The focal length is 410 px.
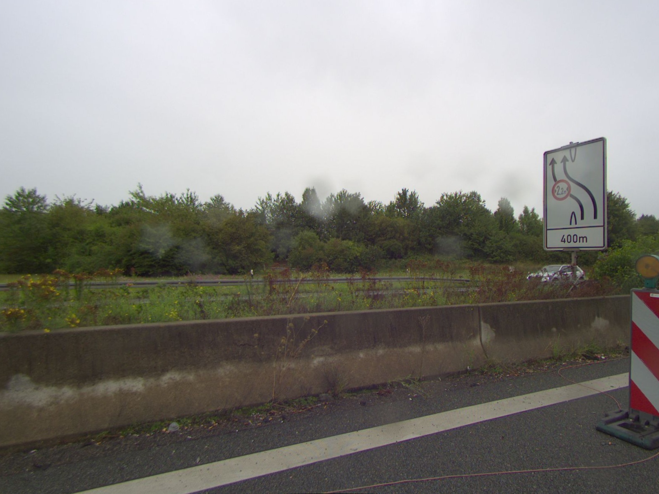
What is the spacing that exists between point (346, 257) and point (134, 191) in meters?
21.0

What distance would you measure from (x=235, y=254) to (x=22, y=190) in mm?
19283

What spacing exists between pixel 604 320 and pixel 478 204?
214 ft

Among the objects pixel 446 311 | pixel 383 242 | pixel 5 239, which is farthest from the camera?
pixel 383 242

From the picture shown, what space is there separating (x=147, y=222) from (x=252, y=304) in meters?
30.7

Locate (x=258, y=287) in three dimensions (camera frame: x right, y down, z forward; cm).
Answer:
(-92, 50, 520)

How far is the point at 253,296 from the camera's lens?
4982mm

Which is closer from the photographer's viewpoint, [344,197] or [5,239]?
[5,239]

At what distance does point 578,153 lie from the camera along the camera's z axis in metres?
7.90

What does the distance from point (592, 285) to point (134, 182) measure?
38.7 metres

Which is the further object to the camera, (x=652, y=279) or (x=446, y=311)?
(x=652, y=279)

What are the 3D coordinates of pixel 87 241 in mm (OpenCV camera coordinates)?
(-20352, -415, 34381)

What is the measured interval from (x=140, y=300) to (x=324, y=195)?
62.4m

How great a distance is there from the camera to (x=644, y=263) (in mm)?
7702

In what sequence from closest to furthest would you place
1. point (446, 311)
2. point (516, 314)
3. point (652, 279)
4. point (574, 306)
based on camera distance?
point (446, 311) < point (516, 314) < point (574, 306) < point (652, 279)

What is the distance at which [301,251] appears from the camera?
4165cm

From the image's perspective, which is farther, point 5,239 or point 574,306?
point 5,239

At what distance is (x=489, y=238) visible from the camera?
6063cm

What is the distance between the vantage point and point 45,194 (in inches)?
1429

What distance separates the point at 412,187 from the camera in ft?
237

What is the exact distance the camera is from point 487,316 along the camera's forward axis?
5443 mm

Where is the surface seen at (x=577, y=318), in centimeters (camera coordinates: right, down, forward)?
(389, 107, 633)

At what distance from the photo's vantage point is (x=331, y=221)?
6190 centimetres
